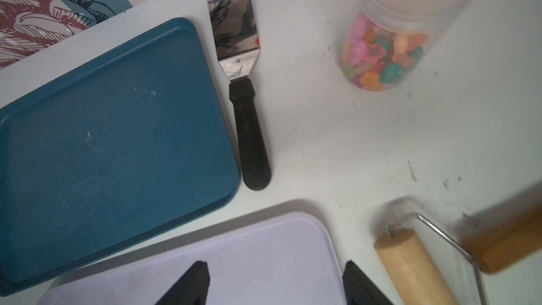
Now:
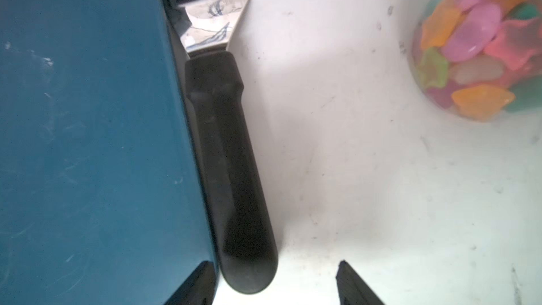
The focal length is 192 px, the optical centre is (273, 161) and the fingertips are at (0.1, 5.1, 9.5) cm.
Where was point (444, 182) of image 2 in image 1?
[366, 123]
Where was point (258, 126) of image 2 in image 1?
[264, 110]
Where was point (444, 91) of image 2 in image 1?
[356, 79]
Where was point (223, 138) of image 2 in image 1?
[247, 114]
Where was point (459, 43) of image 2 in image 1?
[352, 57]
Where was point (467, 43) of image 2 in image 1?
[355, 57]
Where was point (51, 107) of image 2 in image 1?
[155, 113]
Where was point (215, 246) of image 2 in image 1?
[238, 166]
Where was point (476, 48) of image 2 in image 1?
[359, 58]
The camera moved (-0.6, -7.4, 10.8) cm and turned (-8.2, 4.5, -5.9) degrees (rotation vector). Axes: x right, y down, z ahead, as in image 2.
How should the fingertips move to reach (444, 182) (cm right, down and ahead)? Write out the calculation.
Same point in image 1: (366, 123)
Lens distortion: small
With the camera's turn undone = (366, 123) rotated by (8.2, -4.5, 5.9) degrees = (356, 105)
Shift in x = 356 - 444 = -88 px
Pixels from centre = 356 - 273 = 83 px
Depth = (focal length * move right - pixels from centre * move ahead) / shift = (192 * (-0.6) - 83 * 10.8) / (-88) = (-115.2 - 896.4) / (-88) = -1011.6 / (-88) = 11.5 cm
Right of the camera = (x - centre x) * depth / focal length = (444 - 273) * 11.5 / 192 = 10.2 cm
Down from the camera = (y - centre y) * depth / focal length = (182 - 161) * 11.5 / 192 = 1.3 cm
Offset = (right, down, depth) - fingertips = (10.2, 1.3, 11.5) - (0.1, 5.1, 9.5) = (10.1, -3.8, 2.0) cm
Would closing now pinch that exact spot? no
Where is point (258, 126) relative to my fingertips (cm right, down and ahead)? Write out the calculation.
Same point in image 1: (264, 110)
Lens distortion: small, but non-square pixels can throw off triangulation
Depth by eye ~ 12.2 cm
Right of the camera = (x - centre x) * depth / focal length = (258 - 273) * 12.2 / 192 = -1.0 cm
Down from the camera = (y - centre y) * depth / focal length = (126 - 161) * 12.2 / 192 = -2.2 cm
Offset = (right, down, depth) - fingertips = (-1.0, -2.2, 12.2) - (0.1, 5.1, 9.5) = (-1.1, -7.3, 2.7) cm
Would closing now pinch that exact spot? no
